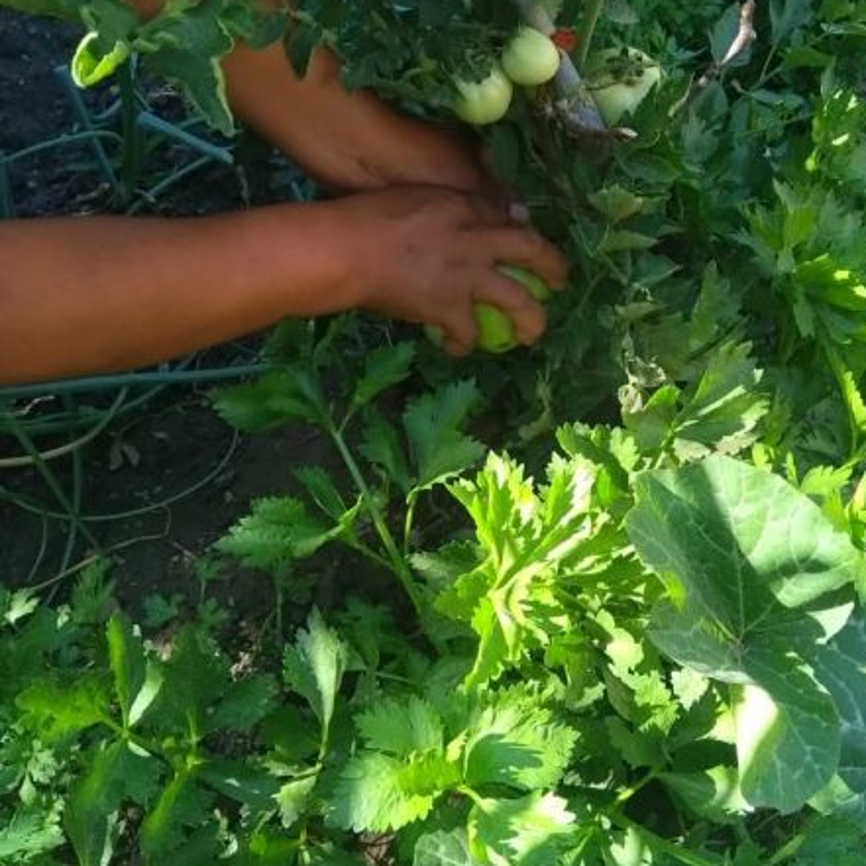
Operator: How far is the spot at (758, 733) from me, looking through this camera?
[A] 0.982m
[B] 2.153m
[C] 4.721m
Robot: A
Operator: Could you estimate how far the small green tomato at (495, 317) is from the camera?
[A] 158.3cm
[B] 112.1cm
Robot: B
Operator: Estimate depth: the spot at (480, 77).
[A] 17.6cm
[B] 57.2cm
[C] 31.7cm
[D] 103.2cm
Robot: D
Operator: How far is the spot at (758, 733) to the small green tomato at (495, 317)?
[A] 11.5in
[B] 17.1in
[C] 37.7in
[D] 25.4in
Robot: A
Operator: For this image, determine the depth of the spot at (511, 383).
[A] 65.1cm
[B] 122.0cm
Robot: B
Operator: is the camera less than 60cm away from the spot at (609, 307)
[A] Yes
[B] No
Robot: B
